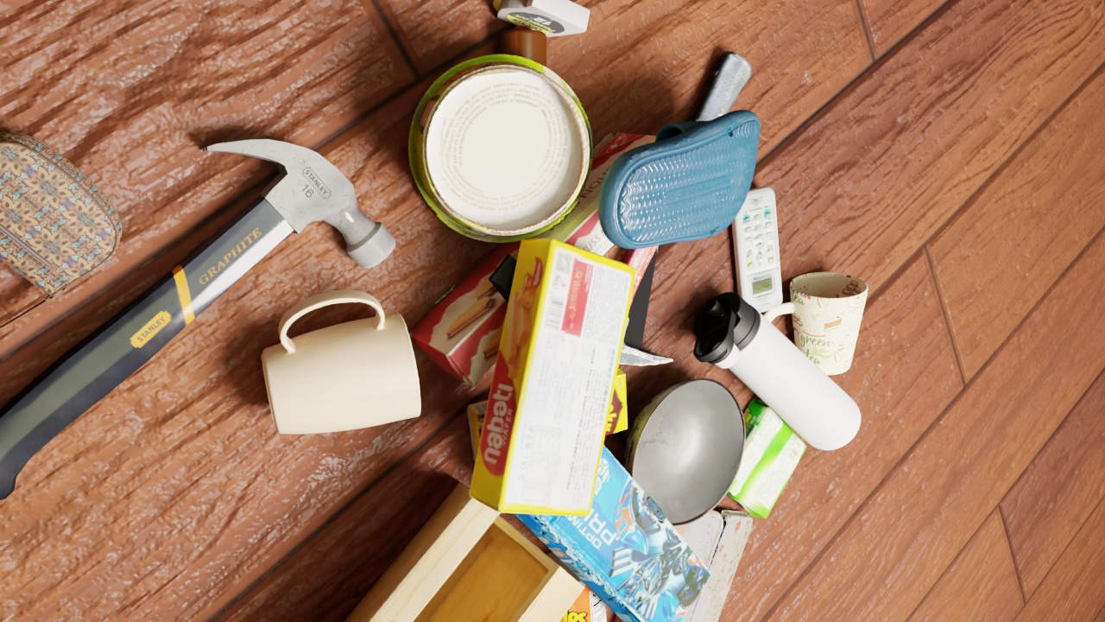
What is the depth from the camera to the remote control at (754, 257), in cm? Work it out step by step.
Edge pixels: (753, 188), (761, 312)
Real size parallel to the image plane ~ 13.1 cm
Apparent size = sqrt((761 - 753)**2 + (312 - 188)**2) = 124 px
Focal length ~ 790 px
Distance = focal length * real size / apparent size = 790 * 13.1 / 124 = 83.5 cm
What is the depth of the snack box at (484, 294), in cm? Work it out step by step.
Edge pixels: (428, 357), (654, 136)
Real size parallel to the image plane ~ 26.9 cm
Apparent size = sqrt((654 - 428)**2 + (357 - 136)**2) = 316 px
Distance = focal length * real size / apparent size = 790 * 26.9 / 316 = 67.2 cm
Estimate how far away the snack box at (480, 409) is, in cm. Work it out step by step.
Edge pixels: (469, 435), (627, 399)
Real size parallel to the image plane ~ 14.7 cm
Apparent size = sqrt((627 - 469)**2 + (435 - 399)**2) = 162 px
Distance = focal length * real size / apparent size = 790 * 14.7 / 162 = 71.7 cm
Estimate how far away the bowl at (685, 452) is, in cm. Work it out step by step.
Edge pixels: (685, 382), (685, 523)
Real size parallel to the image plane ~ 14.3 cm
Apparent size = 523 - 382 = 141 px
Distance = focal length * real size / apparent size = 790 * 14.3 / 141 = 80.1 cm
